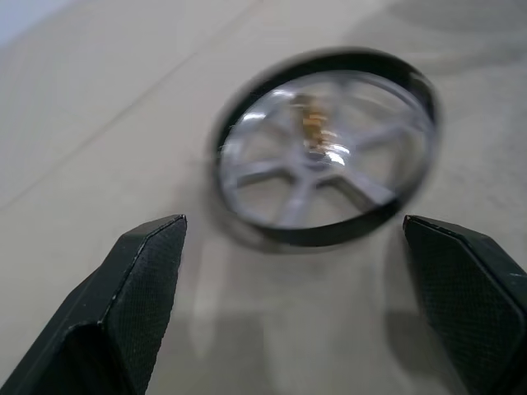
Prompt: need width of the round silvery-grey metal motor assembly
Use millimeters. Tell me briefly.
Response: About 88 mm.

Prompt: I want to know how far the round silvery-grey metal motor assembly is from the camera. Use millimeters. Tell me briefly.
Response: Somewhere near 128 mm.

